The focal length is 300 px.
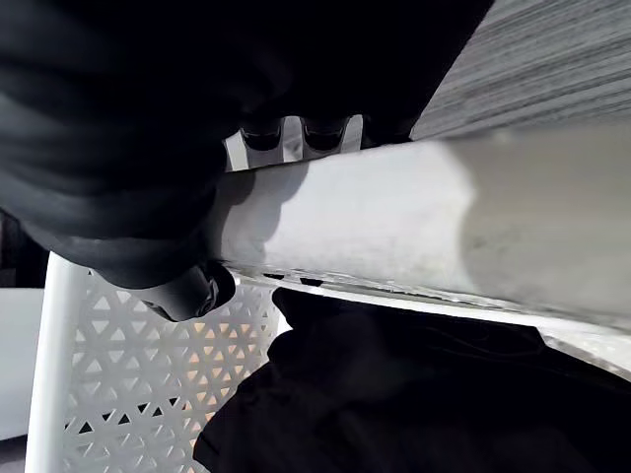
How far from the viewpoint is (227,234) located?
0.07m

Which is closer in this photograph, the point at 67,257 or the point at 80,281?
the point at 67,257

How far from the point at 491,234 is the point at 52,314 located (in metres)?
0.21

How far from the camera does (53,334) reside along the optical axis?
0.535 feet

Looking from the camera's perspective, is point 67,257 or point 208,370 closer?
point 67,257

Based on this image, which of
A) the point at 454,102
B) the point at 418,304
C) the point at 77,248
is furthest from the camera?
the point at 454,102

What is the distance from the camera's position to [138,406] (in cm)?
16.7

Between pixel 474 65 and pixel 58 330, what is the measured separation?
0.70 metres

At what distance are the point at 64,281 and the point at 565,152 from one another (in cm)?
17.7

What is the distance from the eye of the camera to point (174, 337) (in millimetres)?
188

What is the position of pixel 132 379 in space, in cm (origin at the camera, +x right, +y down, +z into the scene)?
(-9.6, 7.3, 16.6)

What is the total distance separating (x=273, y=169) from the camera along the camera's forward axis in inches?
2.48

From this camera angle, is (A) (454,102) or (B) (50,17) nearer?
(B) (50,17)

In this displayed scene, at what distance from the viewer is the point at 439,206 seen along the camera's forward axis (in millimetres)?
46

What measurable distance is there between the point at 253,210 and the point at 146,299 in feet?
0.10

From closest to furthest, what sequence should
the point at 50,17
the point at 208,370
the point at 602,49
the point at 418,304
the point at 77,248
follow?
the point at 50,17 < the point at 77,248 < the point at 418,304 < the point at 208,370 < the point at 602,49

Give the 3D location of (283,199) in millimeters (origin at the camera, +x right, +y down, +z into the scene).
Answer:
(-5, -10, 62)

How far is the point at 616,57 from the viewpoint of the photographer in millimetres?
413

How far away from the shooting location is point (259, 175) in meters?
0.07

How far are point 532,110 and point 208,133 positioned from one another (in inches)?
24.21

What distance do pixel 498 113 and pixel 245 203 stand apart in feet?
1.98

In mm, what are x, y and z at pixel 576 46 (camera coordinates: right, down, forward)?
(416, -311, 447)

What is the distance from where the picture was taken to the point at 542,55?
1.561 feet
